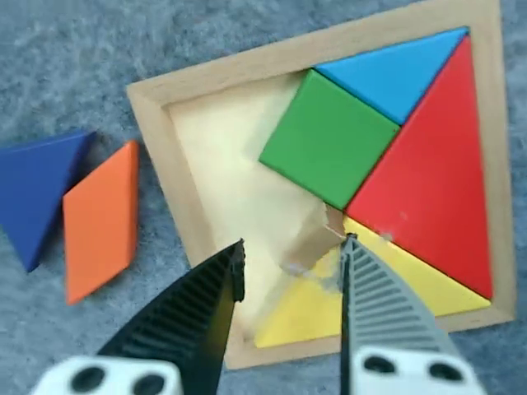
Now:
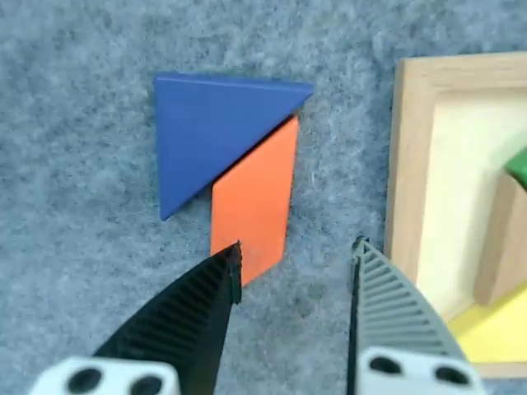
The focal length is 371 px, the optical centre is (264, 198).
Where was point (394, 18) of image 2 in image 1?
[147, 45]
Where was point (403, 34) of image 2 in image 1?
[160, 56]
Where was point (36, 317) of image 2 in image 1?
out of view
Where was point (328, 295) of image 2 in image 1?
hidden
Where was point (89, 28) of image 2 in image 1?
out of view
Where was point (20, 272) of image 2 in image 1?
out of view
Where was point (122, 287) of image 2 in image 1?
[5, 314]
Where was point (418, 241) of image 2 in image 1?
[230, 230]
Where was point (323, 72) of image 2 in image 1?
[106, 99]
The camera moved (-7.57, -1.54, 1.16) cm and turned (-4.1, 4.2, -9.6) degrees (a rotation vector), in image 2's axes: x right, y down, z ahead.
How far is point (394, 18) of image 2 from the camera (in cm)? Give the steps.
Same point in image 1: (147, 45)
Lens distortion: small
With the camera's turn undone = (147, 45) rotated by (4.1, -4.2, 9.6) degrees = (143, -12)
Disparity in x = 143 - 394 = -251 px
Pixels from centre = 143 - 264 = -121 px
Depth = (focal length * move right - pixels from centre * move ahead) / disparity = (371 * (-7.57) - (-121) * 1.16) / (-251) = (-2808.47 - (-140.36)) / (-251) = -2668.11 / (-251) = 10.6 cm
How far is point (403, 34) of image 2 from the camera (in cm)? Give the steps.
Same point in image 1: (160, 56)
Lens distortion: small
With the camera's turn undone = (160, 56) rotated by (4.1, -4.2, 9.6) degrees = (155, 2)
Disparity in x = 155 - 403 = -248 px
Pixels from centre = 155 - 264 = -109 px
Depth = (focal length * move right - pixels from centre * move ahead) / disparity = (371 * (-7.57) - (-109) * 1.16) / (-248) = (-2808.47 - (-126.44)) / (-248) = -2682.03 / (-248) = 10.8 cm
